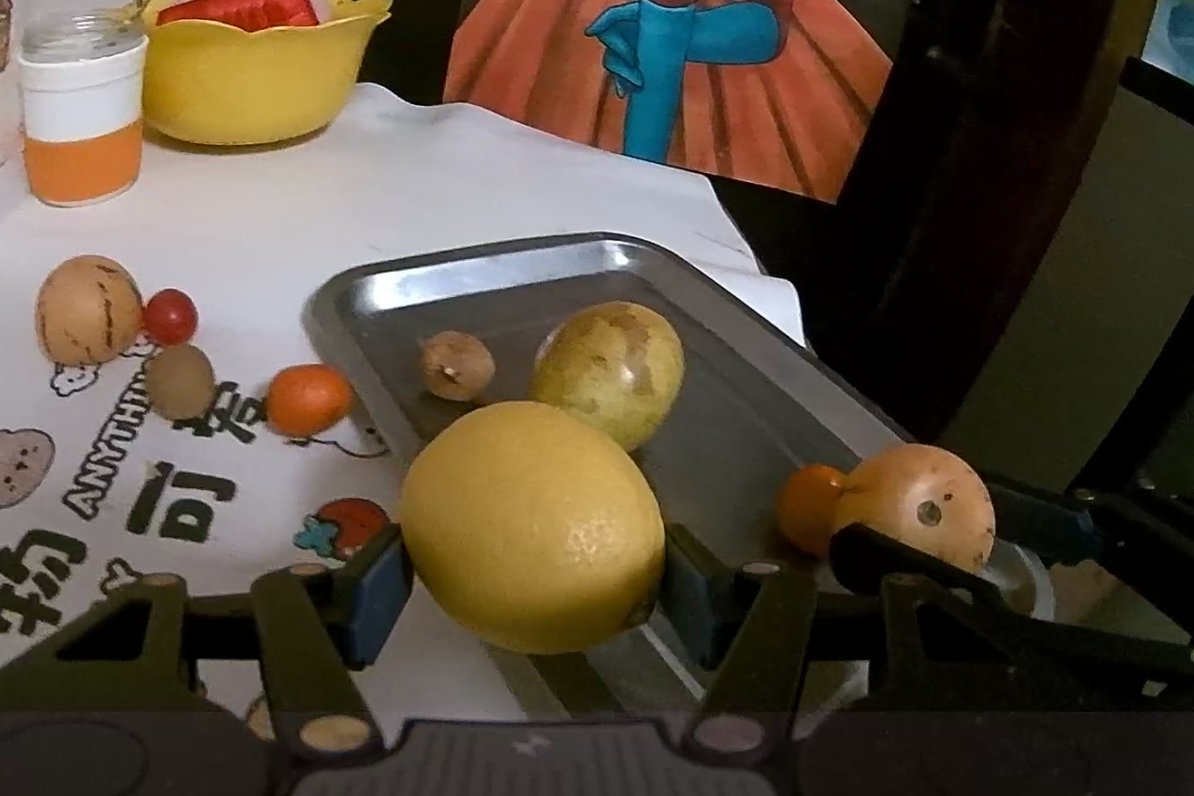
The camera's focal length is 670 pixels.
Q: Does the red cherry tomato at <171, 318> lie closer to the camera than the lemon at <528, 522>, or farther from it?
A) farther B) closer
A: A
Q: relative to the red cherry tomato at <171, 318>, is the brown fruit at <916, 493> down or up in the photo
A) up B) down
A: B
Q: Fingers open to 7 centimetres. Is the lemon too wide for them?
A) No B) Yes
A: A
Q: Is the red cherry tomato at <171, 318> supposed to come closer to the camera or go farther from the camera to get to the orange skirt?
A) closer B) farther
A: B
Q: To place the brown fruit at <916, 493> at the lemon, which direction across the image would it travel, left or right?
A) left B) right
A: A
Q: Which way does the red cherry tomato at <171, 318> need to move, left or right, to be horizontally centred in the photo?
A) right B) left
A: A
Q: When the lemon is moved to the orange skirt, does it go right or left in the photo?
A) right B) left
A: A
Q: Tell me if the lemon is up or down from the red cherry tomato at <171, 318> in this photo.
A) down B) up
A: A
